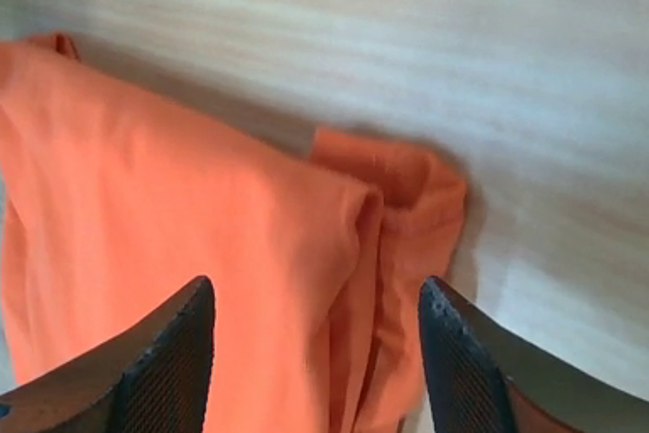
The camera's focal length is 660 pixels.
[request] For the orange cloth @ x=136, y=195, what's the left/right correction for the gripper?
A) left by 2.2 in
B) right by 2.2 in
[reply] A) left by 2.2 in
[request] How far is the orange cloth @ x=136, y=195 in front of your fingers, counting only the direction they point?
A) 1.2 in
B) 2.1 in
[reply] B) 2.1 in
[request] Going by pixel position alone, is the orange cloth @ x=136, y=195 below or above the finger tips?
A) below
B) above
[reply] B) above
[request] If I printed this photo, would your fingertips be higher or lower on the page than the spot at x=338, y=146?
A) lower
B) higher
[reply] A) lower
